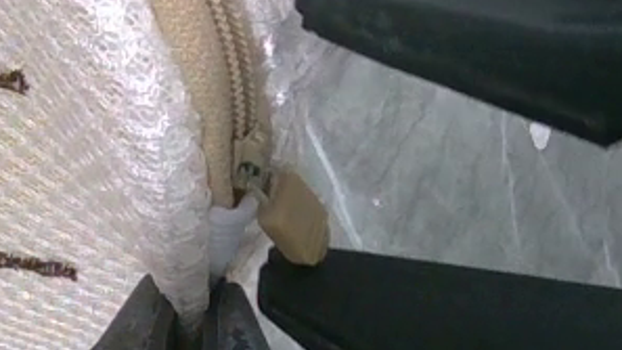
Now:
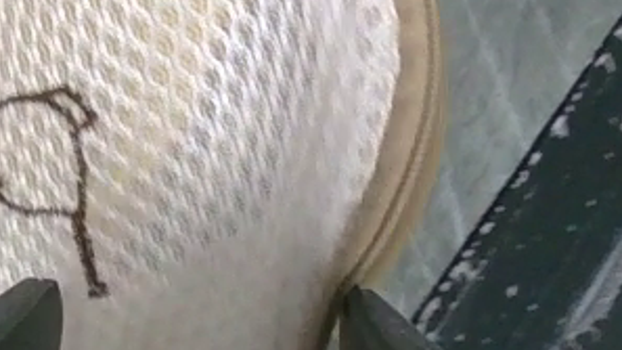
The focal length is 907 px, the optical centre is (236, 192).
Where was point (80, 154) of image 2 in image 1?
moved
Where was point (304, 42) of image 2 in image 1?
moved
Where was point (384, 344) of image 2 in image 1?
on the gripper
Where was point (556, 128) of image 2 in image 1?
out of view
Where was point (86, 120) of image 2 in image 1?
moved
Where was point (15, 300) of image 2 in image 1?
on the gripper
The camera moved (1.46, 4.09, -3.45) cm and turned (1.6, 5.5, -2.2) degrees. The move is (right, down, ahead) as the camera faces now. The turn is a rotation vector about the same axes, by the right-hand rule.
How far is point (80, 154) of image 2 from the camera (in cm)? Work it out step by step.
Match in image 1: it moved, so can't triangulate
Estimated depth ≈ 15.2 cm
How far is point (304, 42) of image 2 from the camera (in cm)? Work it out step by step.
Match in image 1: it moved, so can't triangulate
Estimated depth ≈ 13.7 cm
